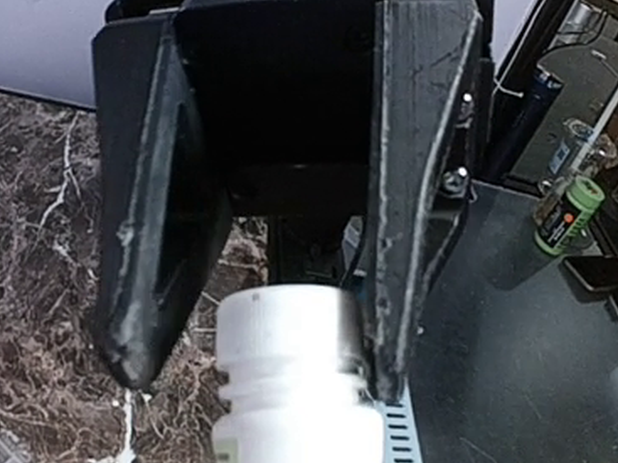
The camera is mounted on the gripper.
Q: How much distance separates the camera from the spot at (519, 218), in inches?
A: It's 32 inches away.
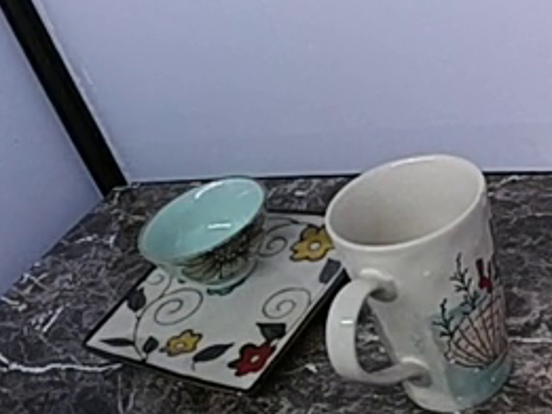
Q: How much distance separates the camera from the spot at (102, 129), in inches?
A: It's 38 inches away.
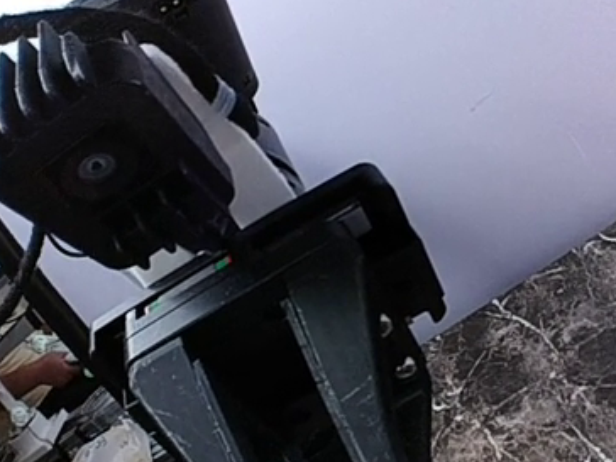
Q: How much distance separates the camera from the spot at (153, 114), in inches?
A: It's 4 inches away.
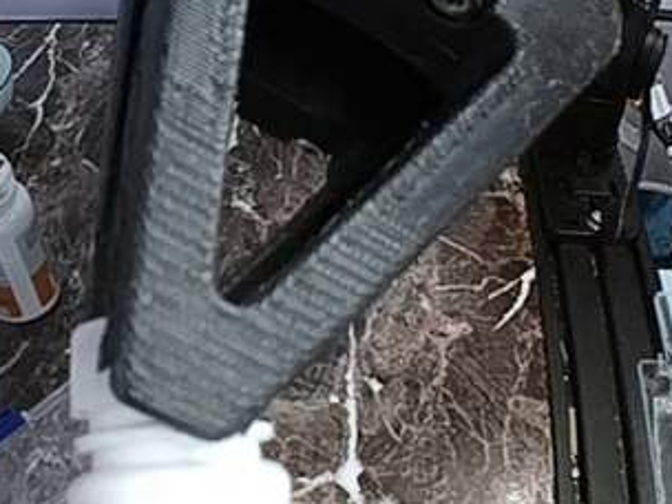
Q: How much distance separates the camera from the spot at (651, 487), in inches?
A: It's 15 inches away.
